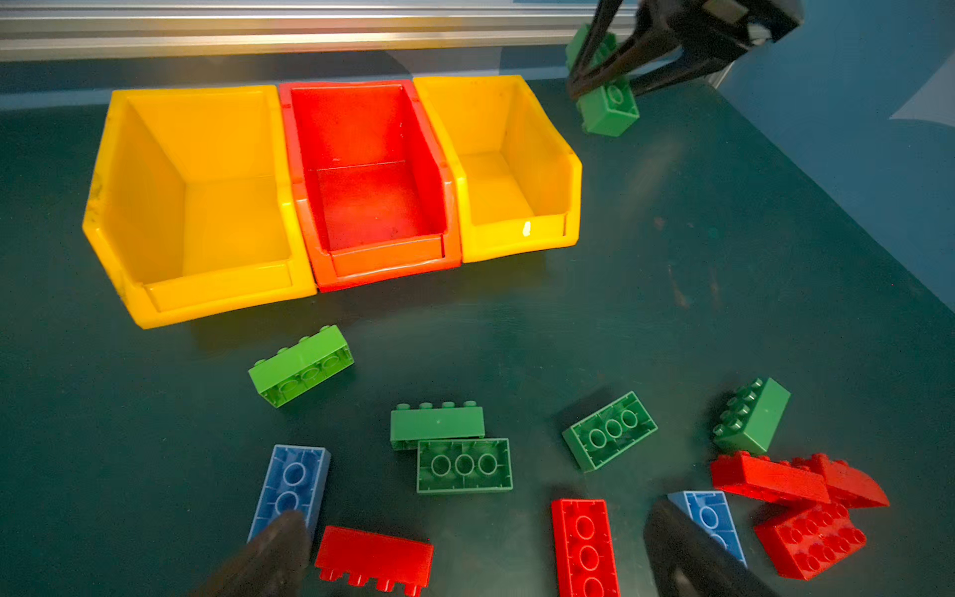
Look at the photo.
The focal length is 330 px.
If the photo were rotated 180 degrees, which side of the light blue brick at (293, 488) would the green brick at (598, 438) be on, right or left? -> Left.
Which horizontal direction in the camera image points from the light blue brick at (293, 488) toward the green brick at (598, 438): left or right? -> Right.
